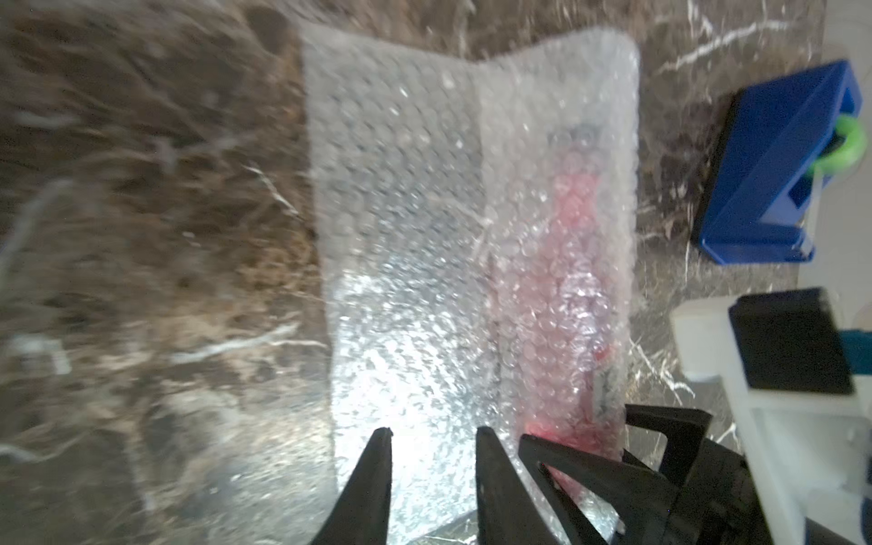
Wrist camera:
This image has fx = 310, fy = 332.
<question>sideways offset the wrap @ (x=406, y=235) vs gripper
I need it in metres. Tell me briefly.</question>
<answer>Roughly 0.014 meters to the left.</answer>
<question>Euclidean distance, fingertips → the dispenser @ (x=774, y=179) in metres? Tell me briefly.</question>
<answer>About 0.343 meters.</answer>
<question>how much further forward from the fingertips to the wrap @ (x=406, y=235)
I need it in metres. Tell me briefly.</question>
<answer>Around 0.091 meters forward.</answer>
